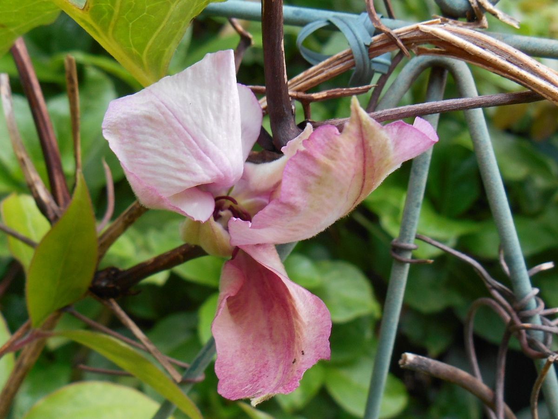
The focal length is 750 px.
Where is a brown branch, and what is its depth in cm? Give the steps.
Location: (443, 107)
Edges: (313, 124), (541, 95)
Size in pixels = √((541 - 313)² + (124 - 95)²) = 230 px
Physical size ≈ 4.4 cm
Depth = focal length × physical size / size in pixels = 750 × 4.4 / 230 = 14.3 cm
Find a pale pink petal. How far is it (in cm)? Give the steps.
Location: (331, 178)
Edges: (234, 245), (423, 127)
Size in pixels = √((423 - 234)² + (245 - 127)²) = 223 px
Physical size ≈ 3.7 cm
Depth = focal length × physical size / size in pixels = 750 × 3.7 / 223 = 12.4 cm
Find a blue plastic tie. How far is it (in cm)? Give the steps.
Location: (356, 44)
Edges: (306, 25), (388, 65)
Size in pixels = √((388 - 306)² + (65 - 25)²) = 91 px
Physical size ≈ 2.0 cm
Depth = focal length × physical size / size in pixels = 750 × 2.0 / 91 = 16.5 cm
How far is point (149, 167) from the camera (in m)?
0.13
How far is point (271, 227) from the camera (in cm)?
13.0
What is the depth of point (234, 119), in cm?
13.4
